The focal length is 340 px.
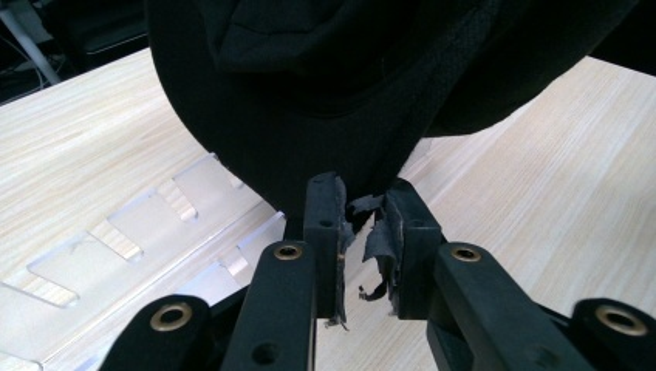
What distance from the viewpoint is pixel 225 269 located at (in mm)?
166

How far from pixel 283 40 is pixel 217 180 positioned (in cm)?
11.4

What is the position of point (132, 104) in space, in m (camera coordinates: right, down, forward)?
(-0.211, -0.087, 0.361)

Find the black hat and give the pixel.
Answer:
(325, 99)

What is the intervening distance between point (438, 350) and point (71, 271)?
7.38 inches

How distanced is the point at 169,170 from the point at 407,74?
0.817 ft

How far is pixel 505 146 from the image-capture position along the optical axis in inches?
11.80

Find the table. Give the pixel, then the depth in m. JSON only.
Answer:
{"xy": [557, 169], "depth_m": 0.279}

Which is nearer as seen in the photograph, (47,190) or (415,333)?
(415,333)

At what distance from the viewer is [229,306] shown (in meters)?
0.067

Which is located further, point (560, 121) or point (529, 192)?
point (560, 121)

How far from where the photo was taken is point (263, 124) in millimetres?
173

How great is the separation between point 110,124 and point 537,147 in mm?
411

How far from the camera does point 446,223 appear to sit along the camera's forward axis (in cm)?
24.8

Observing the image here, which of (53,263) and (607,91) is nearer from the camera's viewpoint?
(53,263)

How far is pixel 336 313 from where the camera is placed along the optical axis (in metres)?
0.082

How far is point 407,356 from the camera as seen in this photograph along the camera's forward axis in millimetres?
191

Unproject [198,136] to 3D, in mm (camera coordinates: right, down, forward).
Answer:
(-76, -29, 198)

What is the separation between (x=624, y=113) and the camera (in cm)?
32.3
